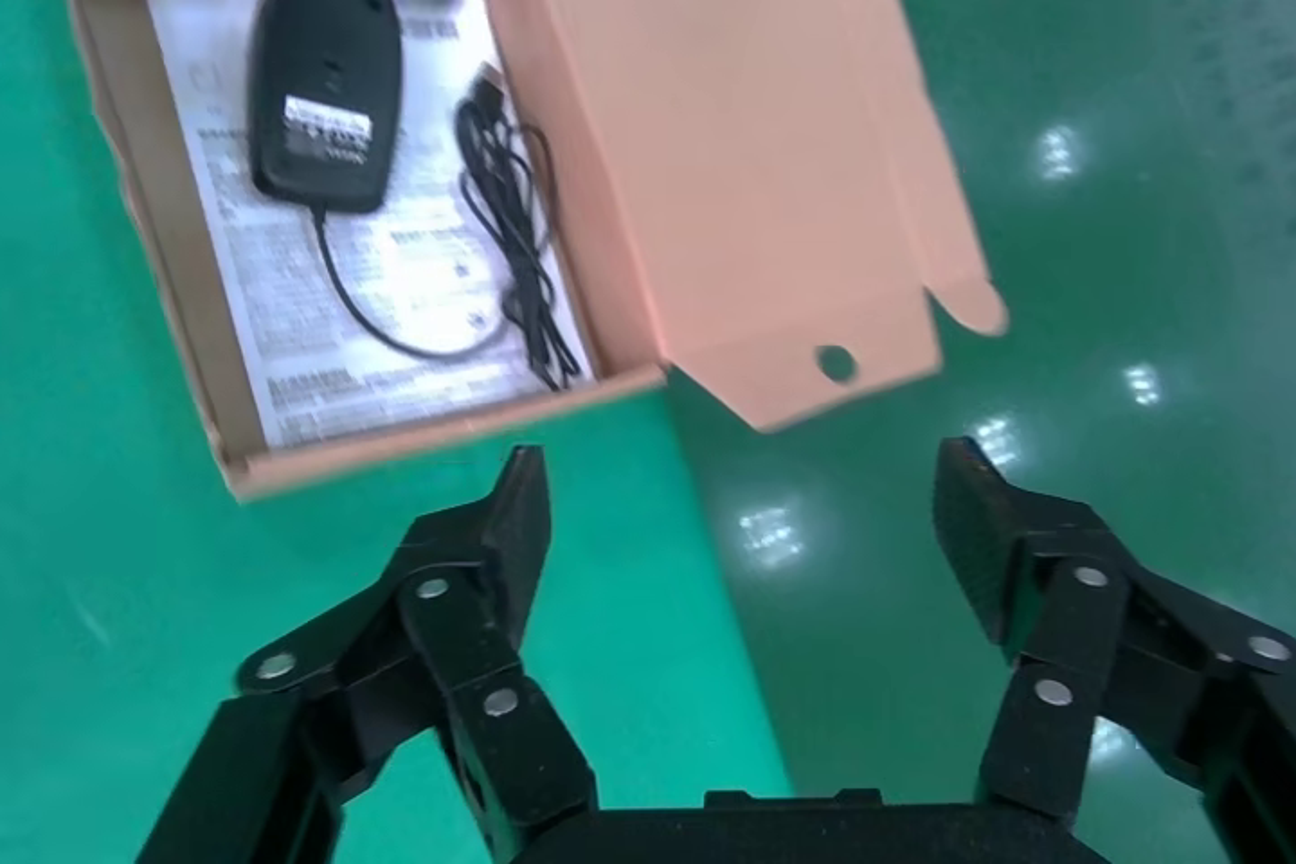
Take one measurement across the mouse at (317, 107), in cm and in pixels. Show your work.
Actual size ≈ 6.0 cm
Endpoints: (247, 107), (400, 107)
Size in the image = 400 - 247 = 153 px
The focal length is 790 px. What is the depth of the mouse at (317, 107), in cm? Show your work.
Distance from the camera = focal length × actual size / size in the image = 790 × 6.0 / 153 = 31.0 cm
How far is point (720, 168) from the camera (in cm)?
38.3
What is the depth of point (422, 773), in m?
0.319
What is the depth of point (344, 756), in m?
0.099
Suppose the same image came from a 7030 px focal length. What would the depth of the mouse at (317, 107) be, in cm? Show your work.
Distance from the camera = focal length × actual size / size in the image = 7030 × 6.0 / 153 = 275.7 cm
